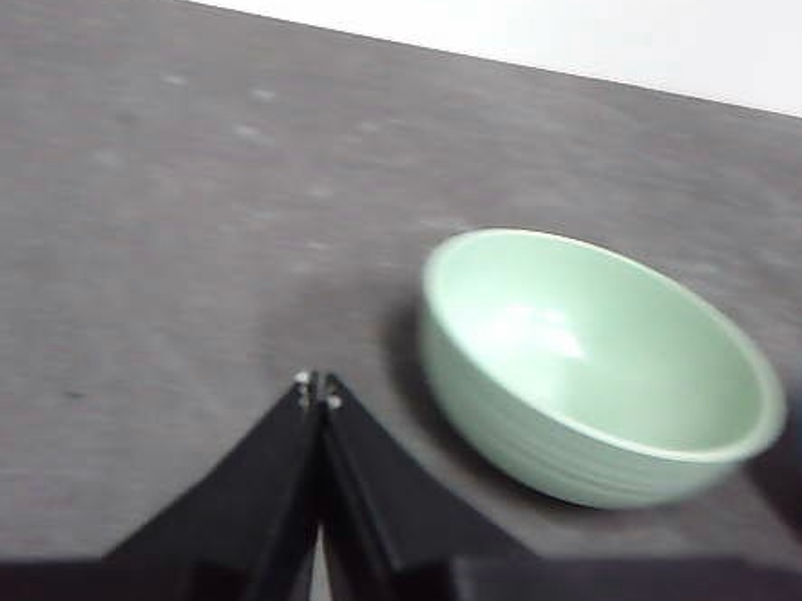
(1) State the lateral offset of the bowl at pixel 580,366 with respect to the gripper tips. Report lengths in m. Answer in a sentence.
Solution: With respect to the gripper tips, the lateral displacement of the bowl at pixel 580,366 is 0.120m right.
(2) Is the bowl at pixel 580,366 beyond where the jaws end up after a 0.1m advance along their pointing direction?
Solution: Yes
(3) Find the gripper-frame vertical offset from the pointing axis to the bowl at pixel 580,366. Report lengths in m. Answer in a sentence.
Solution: The TCP, moving up or down in gripper coordinates to center on the bowl at pixel 580,366, needs to go 0.116m down.
